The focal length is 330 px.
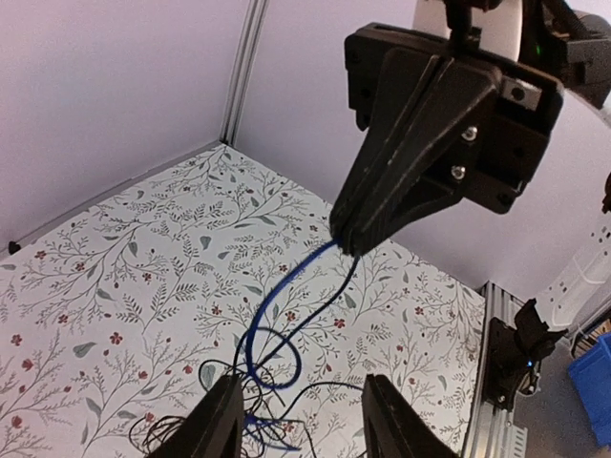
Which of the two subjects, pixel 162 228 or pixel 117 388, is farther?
pixel 162 228

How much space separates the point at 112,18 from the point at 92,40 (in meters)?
0.045

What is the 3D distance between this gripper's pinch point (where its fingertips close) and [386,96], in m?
0.104

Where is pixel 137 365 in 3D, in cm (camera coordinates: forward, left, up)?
(33.1, 19.7, -16.9)

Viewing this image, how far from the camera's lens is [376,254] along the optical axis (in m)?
0.621

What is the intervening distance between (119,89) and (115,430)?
0.498 m

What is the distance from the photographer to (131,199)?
531 millimetres

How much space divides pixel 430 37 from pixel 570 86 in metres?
0.116

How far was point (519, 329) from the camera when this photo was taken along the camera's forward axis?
1.419 ft

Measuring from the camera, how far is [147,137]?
57.7 cm

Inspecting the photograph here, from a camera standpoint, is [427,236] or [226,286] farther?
[427,236]

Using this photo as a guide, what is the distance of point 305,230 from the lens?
611 millimetres

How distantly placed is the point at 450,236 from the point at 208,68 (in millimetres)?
636

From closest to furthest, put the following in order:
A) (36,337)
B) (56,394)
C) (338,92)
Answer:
(56,394) < (36,337) < (338,92)

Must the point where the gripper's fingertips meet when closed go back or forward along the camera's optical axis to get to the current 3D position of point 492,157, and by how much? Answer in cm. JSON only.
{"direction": "forward", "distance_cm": 3.6}

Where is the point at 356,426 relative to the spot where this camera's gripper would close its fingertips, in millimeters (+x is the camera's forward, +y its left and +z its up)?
(260, -68, -203)

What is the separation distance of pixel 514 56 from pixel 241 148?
77.8 centimetres

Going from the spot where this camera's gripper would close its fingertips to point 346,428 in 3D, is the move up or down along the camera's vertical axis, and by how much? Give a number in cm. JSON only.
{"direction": "down", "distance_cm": 20.2}

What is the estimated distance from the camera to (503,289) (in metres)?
0.658

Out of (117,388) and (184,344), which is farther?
(184,344)

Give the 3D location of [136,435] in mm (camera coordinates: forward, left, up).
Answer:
(269, 180, -228)

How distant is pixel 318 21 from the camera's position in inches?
22.85

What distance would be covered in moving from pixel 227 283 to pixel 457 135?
16.47 inches

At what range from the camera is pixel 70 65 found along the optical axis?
13.57 inches

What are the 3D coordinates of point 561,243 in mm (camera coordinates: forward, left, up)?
(543, -554, -41)

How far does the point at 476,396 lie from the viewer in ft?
1.392

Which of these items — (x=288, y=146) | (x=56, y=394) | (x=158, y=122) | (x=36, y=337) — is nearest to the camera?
(x=56, y=394)
